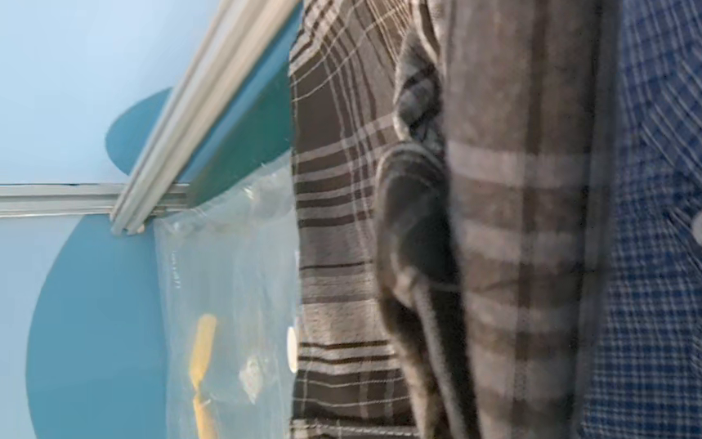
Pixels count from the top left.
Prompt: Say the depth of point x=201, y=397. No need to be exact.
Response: approximately 82cm

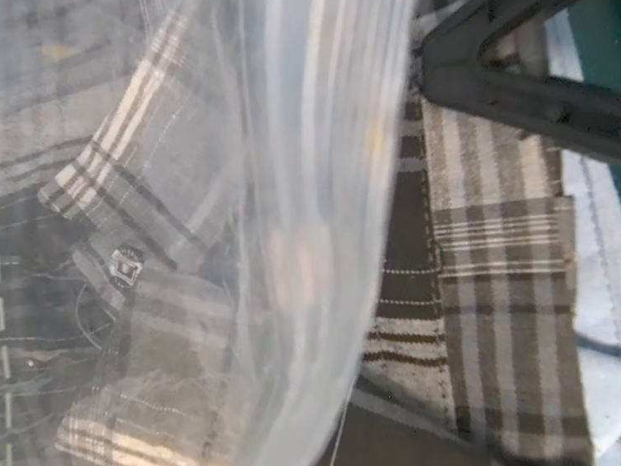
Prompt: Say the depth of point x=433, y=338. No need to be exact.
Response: approximately 17cm

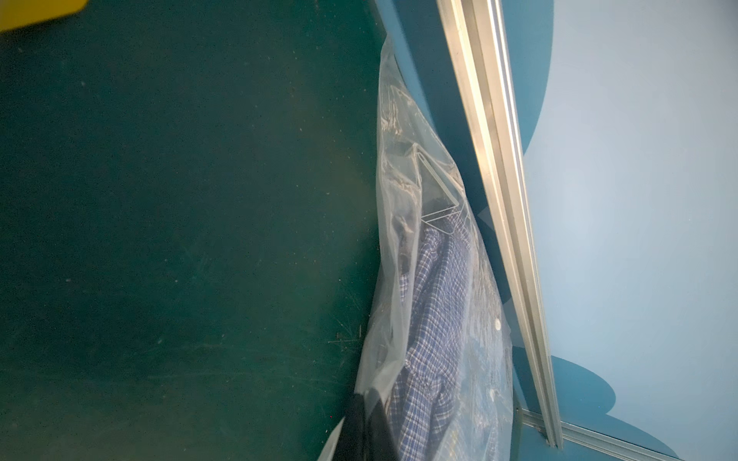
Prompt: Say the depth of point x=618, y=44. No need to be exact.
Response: approximately 18cm

